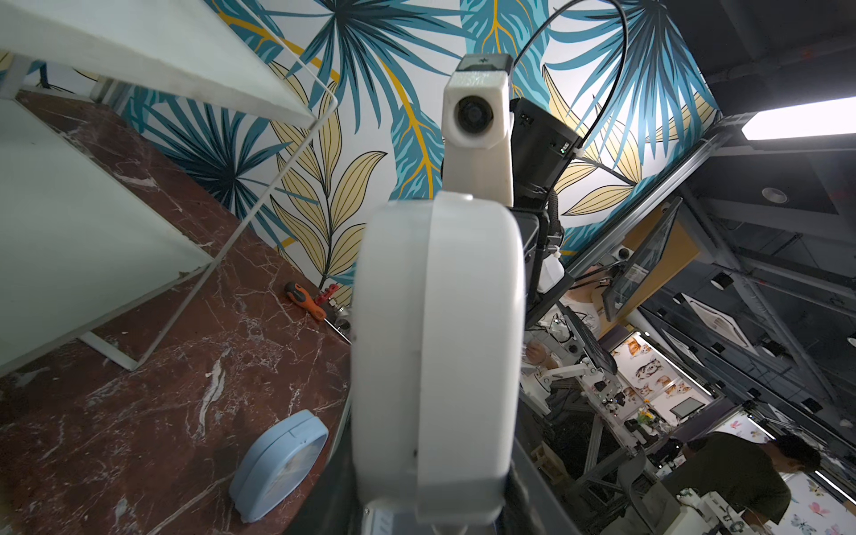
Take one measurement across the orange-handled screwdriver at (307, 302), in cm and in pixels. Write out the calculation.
Physical span ≈ 10.3 cm
Opposite edges: (286, 284), (325, 318)
Apparent span = √((325 - 286)² + (318 - 284)²) = 52 px
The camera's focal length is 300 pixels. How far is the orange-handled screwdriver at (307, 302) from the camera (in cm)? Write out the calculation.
Distance = focal length · physical span / apparent span = 300 · 10.3 / 52 = 59.4 cm
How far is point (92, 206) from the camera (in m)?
0.247
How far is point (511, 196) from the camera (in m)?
0.201
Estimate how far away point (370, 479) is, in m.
0.072
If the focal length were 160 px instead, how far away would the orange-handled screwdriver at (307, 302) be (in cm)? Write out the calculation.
Distance = focal length · physical span / apparent span = 160 · 10.3 / 52 = 31.7 cm
